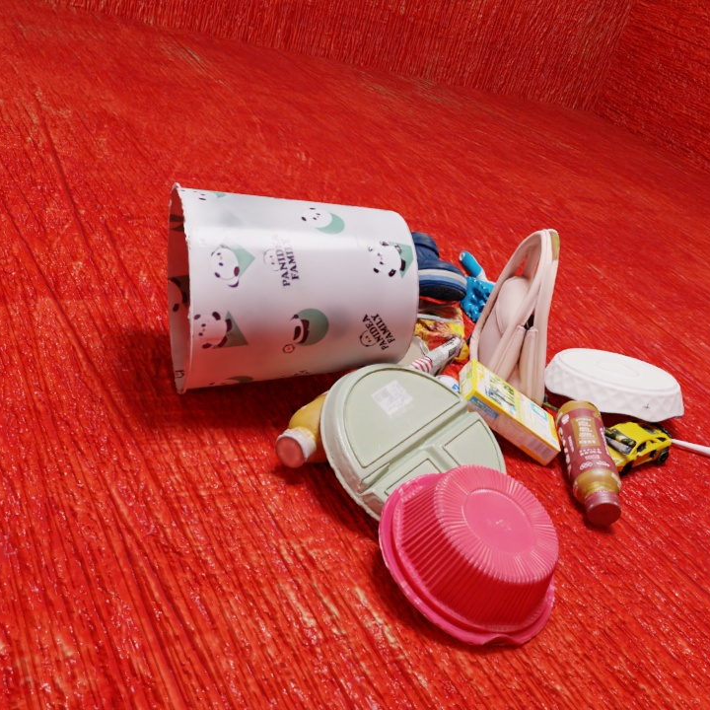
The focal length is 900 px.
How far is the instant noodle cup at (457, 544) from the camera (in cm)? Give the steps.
Edge pixels: (382, 554), (558, 554)
Physical size parallel to the image plane: about 16.7 cm
Size in pixels = 558 - 382 = 176 px
Depth = focal length * physical size / size in pixels = 900 * 16.7 / 176 = 85.4 cm
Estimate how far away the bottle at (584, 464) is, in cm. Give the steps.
Edge pixels: (570, 400), (608, 526)
Physical size parallel to the image plane: about 15.8 cm
Size in pixels = sqrt((608 - 570)^2 + (526 - 400)^2) = 132 px
Depth = focal length * physical size / size in pixels = 900 * 15.8 / 132 = 107.7 cm
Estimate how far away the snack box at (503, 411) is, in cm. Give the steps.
Edge pixels: (458, 376), (560, 449)
Physical size parallel to the image plane: about 15.7 cm
Size in pixels = sqrt((560 - 458)^2 + (449 - 376)^2) = 125 px
Depth = focal length * physical size / size in pixels = 900 * 15.7 / 125 = 113.0 cm
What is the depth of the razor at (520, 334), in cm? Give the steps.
Edge pixels: (468, 346), (547, 334)
Physical size parallel to the image plane: about 12.2 cm
Size in pixels = sqrt((547 - 468)^2 + (346 - 334)^2) = 80 px
Depth = focal length * physical size / size in pixels = 900 * 12.2 / 80 = 137.2 cm
